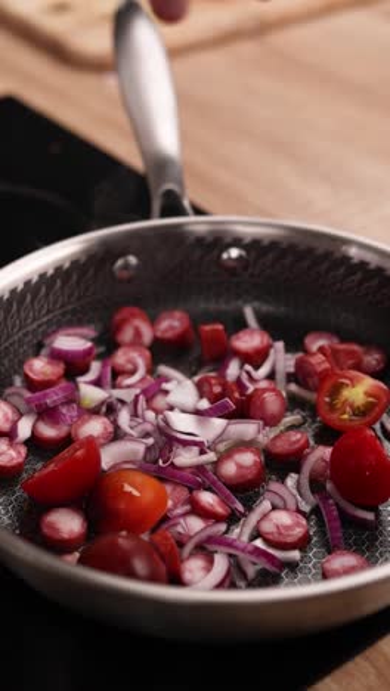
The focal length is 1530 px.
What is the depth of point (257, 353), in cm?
79.0
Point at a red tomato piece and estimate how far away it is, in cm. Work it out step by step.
Location: (124, 557)
Edge pixels: (84, 547), (166, 569)
Size in pixels = sqrt((166 - 84)**2 + (569 - 547)**2) = 85 px
Real size ~ 3.4 cm
Distance from the camera = focal length * real size / size in pixels = 1530 * 3.4 / 85 = 61.2 cm
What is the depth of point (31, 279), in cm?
78.7
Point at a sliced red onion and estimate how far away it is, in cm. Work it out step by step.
Location: (245, 551)
Edge pixels: (209, 538), (282, 566)
Size in pixels = sqrt((282 - 209)**2 + (566 - 538)**2) = 78 px
Real size ~ 3.4 cm
Distance from the camera = focal length * real size / size in pixels = 1530 * 3.4 / 78 = 66.7 cm
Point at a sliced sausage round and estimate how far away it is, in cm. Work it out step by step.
Location: (284, 529)
Edge pixels: (257, 523), (308, 536)
Size in pixels = sqrt((308 - 257)**2 + (536 - 523)**2) = 53 px
Real size ~ 2.3 cm
Distance from the camera = focal length * real size / size in pixels = 1530 * 2.3 / 53 = 66.4 cm
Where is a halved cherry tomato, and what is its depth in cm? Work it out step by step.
Location: (65, 474)
Edge pixels: (31, 498), (99, 451)
Size in pixels = sqrt((99 - 31)**2 + (498 - 451)**2) = 83 px
Real size ~ 3.7 cm
Distance from the camera = focal length * real size / size in pixels = 1530 * 3.7 / 83 = 68.2 cm
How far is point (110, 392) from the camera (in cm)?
77.1
